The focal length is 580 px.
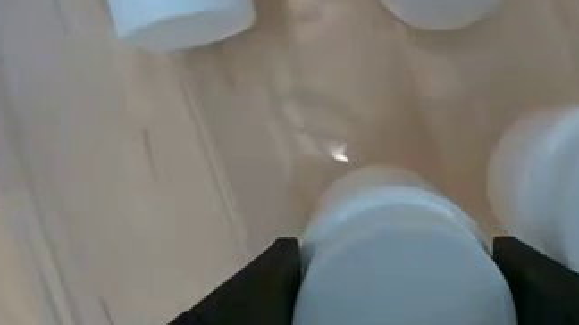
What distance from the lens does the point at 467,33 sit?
161 mm

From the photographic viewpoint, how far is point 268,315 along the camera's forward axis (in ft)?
0.256

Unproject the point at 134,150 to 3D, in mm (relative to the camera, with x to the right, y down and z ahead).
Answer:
(-48, -4, 188)

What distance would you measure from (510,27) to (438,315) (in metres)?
0.101

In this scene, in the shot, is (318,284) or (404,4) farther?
(404,4)

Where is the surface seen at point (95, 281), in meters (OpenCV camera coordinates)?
(-0.062, 0.038, 0.194)

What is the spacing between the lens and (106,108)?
0.622ft

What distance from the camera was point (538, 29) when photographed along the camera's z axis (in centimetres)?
15.6

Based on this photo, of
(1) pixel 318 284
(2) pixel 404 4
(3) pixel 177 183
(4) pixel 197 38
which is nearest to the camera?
(1) pixel 318 284

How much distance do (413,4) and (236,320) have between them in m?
0.094

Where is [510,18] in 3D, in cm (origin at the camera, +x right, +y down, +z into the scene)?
(6.2, -4.1, 15.8)

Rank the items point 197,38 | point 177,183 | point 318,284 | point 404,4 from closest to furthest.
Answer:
point 318,284 → point 404,4 → point 197,38 → point 177,183

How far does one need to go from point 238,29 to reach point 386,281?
0.096 m

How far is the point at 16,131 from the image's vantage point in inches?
7.79

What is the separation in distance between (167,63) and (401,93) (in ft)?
0.238

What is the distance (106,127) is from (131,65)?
0.021 metres

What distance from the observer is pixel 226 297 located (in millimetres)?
81

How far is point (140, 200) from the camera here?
189 millimetres

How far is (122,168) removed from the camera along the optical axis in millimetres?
189

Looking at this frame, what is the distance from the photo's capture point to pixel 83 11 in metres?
0.189

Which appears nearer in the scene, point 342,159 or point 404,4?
point 404,4

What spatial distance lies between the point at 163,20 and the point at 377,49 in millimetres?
61

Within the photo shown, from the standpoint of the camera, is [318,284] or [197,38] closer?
[318,284]
